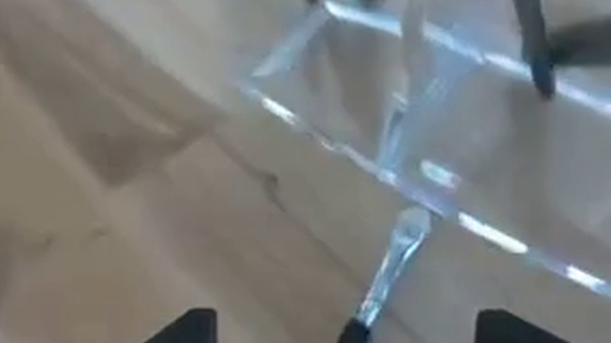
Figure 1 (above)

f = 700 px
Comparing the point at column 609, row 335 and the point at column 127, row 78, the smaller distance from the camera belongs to the point at column 609, row 335.
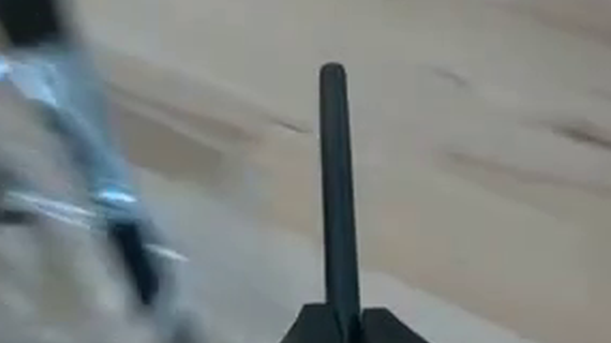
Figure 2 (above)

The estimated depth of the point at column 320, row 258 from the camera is 9.1 in.
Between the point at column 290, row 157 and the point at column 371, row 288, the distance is 2.3 in.
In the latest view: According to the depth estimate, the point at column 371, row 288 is 8.8 in from the camera.
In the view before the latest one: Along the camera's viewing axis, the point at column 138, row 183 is 7.2 in out.
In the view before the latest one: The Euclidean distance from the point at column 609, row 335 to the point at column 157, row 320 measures 4.1 in.
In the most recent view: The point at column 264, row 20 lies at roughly 11.6 in from the camera.
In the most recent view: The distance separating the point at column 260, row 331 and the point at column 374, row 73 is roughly 4.3 in.
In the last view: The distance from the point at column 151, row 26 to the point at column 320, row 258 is 5.3 in.
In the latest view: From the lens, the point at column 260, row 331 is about 8.6 in away.
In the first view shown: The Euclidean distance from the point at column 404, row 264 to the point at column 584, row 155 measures 2.4 in.
